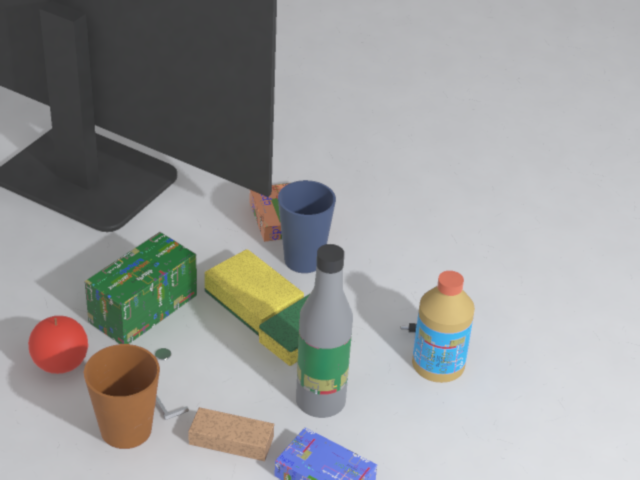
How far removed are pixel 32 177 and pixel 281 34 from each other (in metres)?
0.54

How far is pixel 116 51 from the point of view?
169.3 centimetres

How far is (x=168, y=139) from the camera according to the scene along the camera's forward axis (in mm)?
1734

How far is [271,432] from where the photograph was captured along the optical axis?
1502mm

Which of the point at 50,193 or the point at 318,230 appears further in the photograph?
the point at 50,193

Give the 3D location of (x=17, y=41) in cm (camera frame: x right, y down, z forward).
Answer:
(-40.9, -26.8, 178.5)

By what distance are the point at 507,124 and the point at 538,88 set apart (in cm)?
11.9

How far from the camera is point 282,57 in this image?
7.022ft

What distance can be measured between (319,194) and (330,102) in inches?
14.09

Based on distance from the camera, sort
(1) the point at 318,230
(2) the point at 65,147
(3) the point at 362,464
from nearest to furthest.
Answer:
1. (3) the point at 362,464
2. (1) the point at 318,230
3. (2) the point at 65,147

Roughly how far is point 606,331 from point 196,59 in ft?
2.04

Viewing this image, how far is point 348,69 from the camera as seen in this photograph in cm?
212.2

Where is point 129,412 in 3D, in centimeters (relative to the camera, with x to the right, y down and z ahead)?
(-20.9, 18.9, 145.0)

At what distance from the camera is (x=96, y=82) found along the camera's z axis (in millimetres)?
1747

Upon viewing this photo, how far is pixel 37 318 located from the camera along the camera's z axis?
1656mm

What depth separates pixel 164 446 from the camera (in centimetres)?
150.7

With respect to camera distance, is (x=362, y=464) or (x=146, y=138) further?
(x=146, y=138)

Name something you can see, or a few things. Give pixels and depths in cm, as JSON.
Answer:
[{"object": "sponge", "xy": [250, 289], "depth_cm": 166.4}, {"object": "cup", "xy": [305, 222], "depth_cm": 167.4}]
